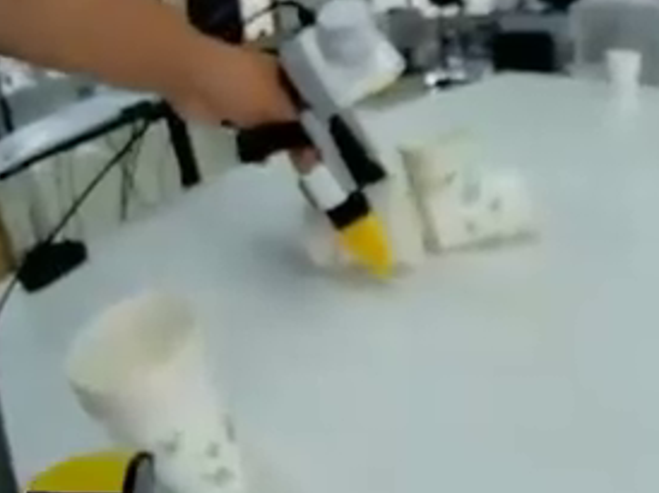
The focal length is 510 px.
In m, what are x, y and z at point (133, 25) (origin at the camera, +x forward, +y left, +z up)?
(0.284, 0.130, 0.135)

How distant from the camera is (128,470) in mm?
97

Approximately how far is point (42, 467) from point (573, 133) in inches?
29.58

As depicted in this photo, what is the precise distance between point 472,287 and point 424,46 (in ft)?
16.657

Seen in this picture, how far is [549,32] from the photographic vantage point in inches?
150.85

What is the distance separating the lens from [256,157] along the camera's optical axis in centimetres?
36.1

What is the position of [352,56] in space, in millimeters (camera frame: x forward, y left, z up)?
(330, -12, 129)

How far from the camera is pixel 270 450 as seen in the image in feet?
0.895

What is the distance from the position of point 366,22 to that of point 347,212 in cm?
13.4

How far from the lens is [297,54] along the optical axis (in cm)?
33.5

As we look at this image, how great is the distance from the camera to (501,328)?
325 millimetres

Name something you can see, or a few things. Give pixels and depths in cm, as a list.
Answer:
- upside-down cup (155, 388): 20.2 cm

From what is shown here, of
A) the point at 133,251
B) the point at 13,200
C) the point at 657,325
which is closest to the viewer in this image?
the point at 657,325

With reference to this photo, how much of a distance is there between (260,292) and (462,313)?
17.5 cm

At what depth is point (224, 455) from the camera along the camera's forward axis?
0.238m

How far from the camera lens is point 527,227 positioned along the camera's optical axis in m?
0.413

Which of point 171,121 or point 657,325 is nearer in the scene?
point 657,325
